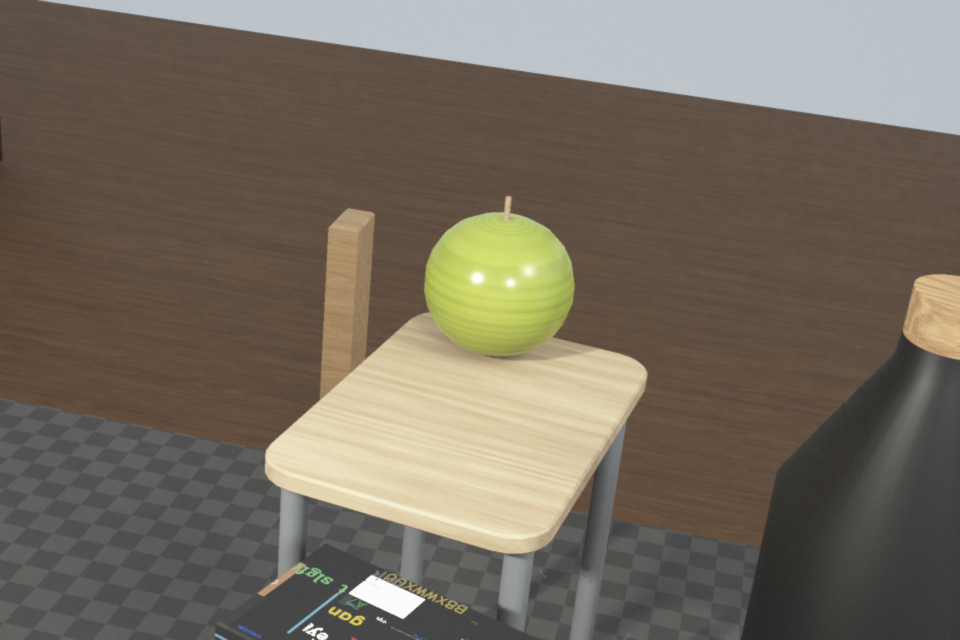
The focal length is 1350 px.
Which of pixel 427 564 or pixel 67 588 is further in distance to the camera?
pixel 427 564

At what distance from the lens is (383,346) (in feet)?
1.930

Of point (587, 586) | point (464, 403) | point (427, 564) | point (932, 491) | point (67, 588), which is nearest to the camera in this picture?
point (932, 491)

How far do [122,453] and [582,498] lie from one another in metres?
1.366

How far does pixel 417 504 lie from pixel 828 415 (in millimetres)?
2154

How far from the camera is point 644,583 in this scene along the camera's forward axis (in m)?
0.800

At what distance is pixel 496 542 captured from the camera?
46.4 centimetres

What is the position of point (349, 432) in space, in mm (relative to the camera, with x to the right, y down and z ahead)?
(-50, 43, 517)

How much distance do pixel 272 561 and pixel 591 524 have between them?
244 millimetres

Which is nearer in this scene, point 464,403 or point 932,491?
point 932,491

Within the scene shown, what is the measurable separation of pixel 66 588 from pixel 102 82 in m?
3.571

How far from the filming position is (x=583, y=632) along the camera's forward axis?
25.24 inches

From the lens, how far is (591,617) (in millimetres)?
638

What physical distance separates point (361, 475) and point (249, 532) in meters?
0.341

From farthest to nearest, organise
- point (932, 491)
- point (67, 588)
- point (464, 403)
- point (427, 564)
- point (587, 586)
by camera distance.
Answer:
point (427, 564), point (67, 588), point (587, 586), point (464, 403), point (932, 491)

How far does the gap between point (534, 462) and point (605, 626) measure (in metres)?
0.280

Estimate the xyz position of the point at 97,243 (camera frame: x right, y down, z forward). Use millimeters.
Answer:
(-833, -167, 2940)

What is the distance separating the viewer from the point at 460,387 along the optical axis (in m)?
0.560

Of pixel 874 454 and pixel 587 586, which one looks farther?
pixel 587 586

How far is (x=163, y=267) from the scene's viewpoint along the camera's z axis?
2.855m

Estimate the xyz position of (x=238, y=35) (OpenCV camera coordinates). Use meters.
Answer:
(-0.857, -1.010, 4.790)

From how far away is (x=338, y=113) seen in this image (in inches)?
158.30

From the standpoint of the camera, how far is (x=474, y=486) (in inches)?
19.28
